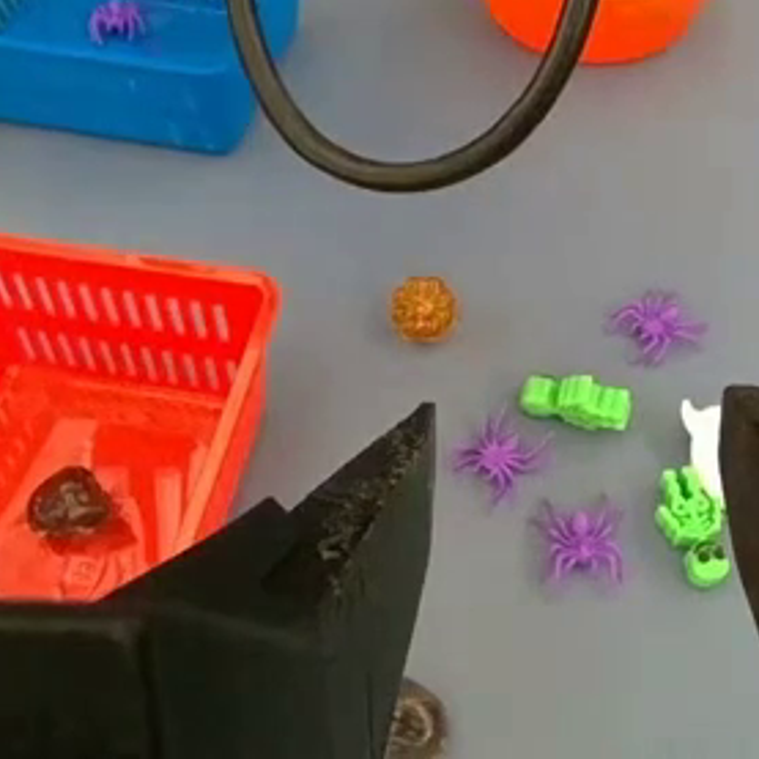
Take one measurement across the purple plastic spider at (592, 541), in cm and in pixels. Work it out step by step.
True size ≈ 2.1 cm
Edge pixels: (550, 543), (618, 540)
Size in pixels = √((618 − 550)² + (543 − 540)²) = 68 px
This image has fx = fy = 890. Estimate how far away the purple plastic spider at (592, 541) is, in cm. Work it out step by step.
Depth = focal length × true size / size in pixels = 890 × 2.1 / 68 = 27.5 cm
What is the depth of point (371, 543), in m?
0.074
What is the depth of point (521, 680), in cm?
24.4
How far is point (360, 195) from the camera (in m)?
0.350
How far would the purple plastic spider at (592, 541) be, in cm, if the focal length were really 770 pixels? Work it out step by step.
Depth = focal length × true size / size in pixels = 770 × 2.1 / 68 = 23.8 cm
